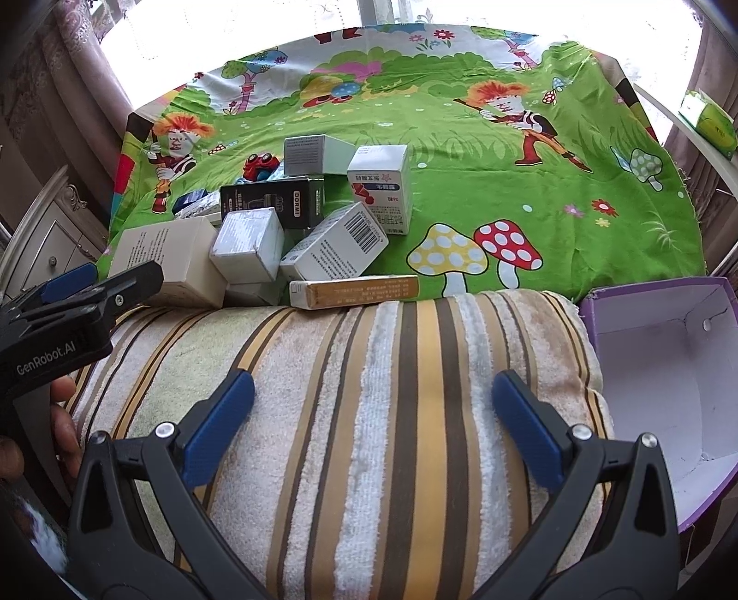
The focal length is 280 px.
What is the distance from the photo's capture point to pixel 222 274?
0.181m

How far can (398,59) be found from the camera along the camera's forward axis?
436 millimetres

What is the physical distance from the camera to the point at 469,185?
26.5cm

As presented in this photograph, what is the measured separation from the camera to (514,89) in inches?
14.37

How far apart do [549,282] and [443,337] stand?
0.437 ft

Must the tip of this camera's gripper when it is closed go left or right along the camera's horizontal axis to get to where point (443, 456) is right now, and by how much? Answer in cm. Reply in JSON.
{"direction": "right", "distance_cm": 2.2}

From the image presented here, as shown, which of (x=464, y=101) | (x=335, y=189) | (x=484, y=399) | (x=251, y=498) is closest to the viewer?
(x=251, y=498)

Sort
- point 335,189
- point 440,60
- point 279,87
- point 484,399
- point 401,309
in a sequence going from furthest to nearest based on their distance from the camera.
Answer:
point 279,87, point 440,60, point 335,189, point 401,309, point 484,399

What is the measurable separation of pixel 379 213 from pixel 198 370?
0.566 feet

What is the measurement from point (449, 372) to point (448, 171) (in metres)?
0.243

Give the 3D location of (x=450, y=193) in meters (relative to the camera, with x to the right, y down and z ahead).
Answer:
(0.076, -0.092, 0.261)

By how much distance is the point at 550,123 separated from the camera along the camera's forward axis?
321 millimetres

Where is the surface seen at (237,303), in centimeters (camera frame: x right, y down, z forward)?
(-10.5, 1.2, 20.3)

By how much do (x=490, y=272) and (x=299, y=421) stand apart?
0.177 metres

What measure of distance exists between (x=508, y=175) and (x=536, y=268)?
4.91 inches

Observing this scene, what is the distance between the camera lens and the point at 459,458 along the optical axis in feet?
0.258

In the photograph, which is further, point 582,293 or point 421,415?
point 582,293

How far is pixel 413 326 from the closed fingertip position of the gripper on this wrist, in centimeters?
2.5

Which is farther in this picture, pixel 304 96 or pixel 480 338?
pixel 304 96

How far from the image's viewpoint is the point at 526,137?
12.14 inches

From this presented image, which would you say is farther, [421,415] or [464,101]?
[464,101]

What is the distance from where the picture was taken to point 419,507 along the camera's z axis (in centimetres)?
6.8

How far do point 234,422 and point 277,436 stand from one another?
0.017 metres

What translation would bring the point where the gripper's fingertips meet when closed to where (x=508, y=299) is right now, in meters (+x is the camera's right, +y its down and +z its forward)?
(0.075, -0.030, 0.019)

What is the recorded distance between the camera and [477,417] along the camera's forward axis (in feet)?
0.295

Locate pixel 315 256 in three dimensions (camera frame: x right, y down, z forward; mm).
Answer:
(-37, -20, 181)

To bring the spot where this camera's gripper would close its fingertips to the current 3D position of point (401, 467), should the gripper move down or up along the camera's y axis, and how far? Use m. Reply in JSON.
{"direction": "down", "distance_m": 0.022}
